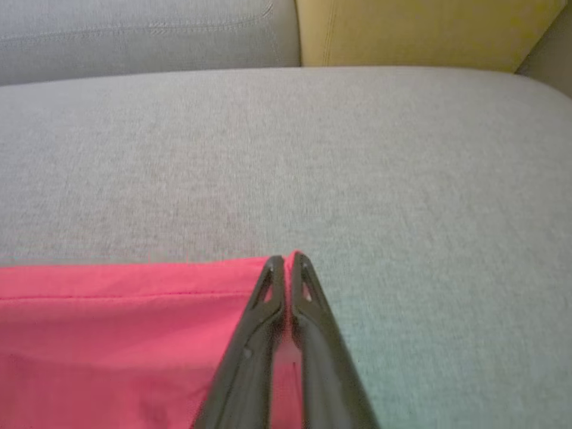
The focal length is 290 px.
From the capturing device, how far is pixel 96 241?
19.1 cm

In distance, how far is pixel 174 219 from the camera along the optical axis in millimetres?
200

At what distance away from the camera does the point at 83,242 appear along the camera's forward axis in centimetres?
19.0

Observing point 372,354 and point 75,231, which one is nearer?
point 372,354

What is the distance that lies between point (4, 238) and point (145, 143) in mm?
114

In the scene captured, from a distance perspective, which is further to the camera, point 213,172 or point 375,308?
point 213,172

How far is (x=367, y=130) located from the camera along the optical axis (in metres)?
0.250

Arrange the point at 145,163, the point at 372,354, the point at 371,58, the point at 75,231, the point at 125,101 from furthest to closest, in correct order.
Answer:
the point at 371,58 → the point at 125,101 → the point at 145,163 → the point at 75,231 → the point at 372,354

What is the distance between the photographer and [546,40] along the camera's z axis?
0.348 meters

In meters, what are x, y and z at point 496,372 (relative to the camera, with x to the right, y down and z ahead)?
(0.119, 0.090, 0.166)

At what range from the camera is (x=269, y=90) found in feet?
0.892

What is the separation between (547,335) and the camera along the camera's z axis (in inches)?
6.97

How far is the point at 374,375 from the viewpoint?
0.532 feet

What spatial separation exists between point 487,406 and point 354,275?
0.098 m

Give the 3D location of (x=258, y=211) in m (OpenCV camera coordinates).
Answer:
(-0.019, -0.002, 0.205)

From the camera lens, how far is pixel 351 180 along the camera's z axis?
0.221 metres

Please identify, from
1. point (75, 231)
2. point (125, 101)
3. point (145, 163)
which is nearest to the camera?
point (75, 231)

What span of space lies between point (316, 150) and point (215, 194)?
0.086m

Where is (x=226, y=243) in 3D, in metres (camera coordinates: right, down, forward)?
(-0.039, 0.019, 0.193)

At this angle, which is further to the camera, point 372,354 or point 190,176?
point 190,176

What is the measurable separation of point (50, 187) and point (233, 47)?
29.6cm

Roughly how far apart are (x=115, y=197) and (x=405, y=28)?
0.345m
